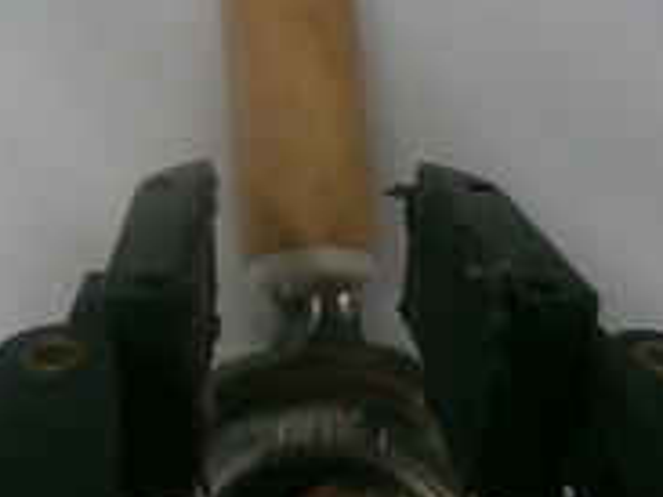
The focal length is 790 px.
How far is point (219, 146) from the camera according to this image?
140 millimetres

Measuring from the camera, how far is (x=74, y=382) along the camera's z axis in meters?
0.067

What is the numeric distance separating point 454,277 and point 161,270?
31 mm

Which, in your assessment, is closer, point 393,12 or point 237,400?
point 237,400

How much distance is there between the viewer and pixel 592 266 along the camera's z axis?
14.4 cm

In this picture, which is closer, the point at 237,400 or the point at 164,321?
the point at 164,321

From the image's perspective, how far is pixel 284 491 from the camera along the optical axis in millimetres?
90

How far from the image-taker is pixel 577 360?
0.253 feet

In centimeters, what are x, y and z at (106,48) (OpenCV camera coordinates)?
(-4.2, -3.7, 14.1)

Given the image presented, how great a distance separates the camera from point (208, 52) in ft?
0.472

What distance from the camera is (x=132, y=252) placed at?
0.081 m

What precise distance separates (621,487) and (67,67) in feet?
0.379

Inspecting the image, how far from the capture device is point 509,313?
0.248 feet

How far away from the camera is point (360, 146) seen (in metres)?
0.125

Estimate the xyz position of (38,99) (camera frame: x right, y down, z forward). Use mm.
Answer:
(-54, -27, 137)

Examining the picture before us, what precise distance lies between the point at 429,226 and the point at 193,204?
28mm

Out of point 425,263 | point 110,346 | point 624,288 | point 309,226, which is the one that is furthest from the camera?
point 624,288

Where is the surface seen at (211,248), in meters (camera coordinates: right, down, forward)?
(-0.014, 0.000, 0.093)

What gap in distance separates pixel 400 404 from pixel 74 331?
40 millimetres

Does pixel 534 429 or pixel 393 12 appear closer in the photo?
pixel 534 429

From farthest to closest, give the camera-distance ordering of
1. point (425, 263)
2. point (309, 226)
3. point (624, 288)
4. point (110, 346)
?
point (624, 288), point (309, 226), point (425, 263), point (110, 346)

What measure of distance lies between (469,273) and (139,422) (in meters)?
0.036
